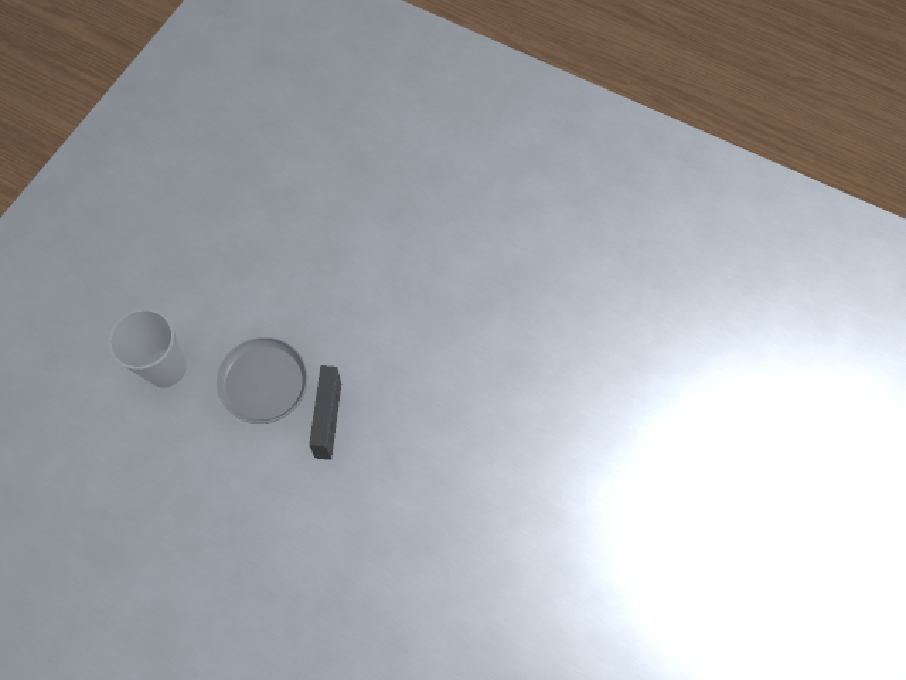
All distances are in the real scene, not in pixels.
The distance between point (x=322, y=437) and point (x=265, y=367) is 6 inches.
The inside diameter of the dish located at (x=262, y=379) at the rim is 4 inches.
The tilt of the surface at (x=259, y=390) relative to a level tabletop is 0 deg.
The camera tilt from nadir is 22 deg.
